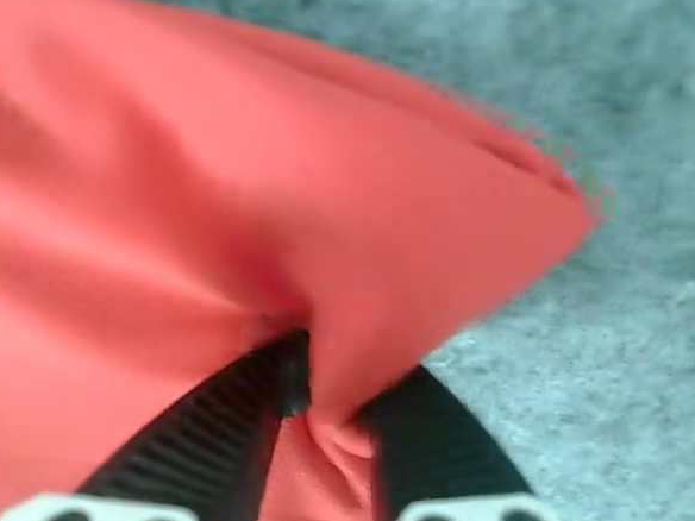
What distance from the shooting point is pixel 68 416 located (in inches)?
5.73

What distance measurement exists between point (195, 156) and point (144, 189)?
0.051 feet

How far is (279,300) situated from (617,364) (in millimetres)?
83

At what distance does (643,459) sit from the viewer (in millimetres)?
151

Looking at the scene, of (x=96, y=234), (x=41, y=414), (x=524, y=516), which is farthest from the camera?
(x=41, y=414)

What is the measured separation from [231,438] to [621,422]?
0.104 m

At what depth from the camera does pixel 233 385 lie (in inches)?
4.30

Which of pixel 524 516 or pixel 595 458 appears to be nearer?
pixel 524 516

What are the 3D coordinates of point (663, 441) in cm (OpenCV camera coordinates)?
(8.6, 4.9, 14.7)

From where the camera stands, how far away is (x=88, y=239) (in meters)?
0.123

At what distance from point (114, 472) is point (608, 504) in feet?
0.475

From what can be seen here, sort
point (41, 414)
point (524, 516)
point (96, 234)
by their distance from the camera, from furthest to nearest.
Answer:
point (41, 414)
point (96, 234)
point (524, 516)

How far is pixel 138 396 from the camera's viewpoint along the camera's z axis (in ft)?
0.470

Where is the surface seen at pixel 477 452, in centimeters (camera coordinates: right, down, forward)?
(2.2, 3.2, 9.1)

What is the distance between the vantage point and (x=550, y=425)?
14.1cm

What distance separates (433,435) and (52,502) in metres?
0.060

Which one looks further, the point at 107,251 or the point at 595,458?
the point at 595,458

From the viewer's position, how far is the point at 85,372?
139 mm

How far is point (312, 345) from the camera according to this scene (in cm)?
12.8

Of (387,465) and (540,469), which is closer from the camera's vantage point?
(387,465)

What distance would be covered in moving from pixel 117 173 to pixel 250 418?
6.0 centimetres

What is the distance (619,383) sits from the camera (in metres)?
0.133

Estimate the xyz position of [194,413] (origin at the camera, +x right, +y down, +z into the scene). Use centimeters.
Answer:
(-2.8, 2.8, 9.9)
